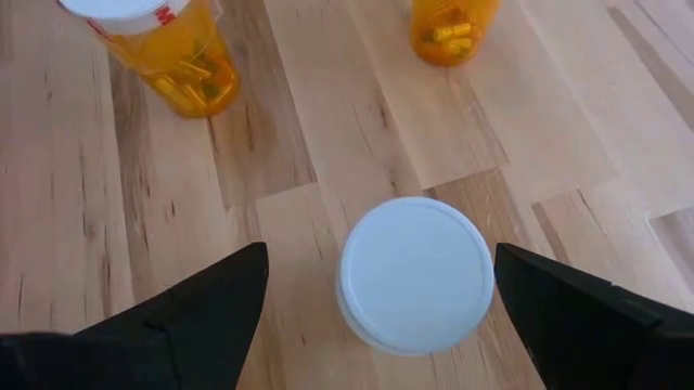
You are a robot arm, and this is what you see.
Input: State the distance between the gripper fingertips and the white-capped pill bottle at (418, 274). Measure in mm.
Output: 31 mm away.
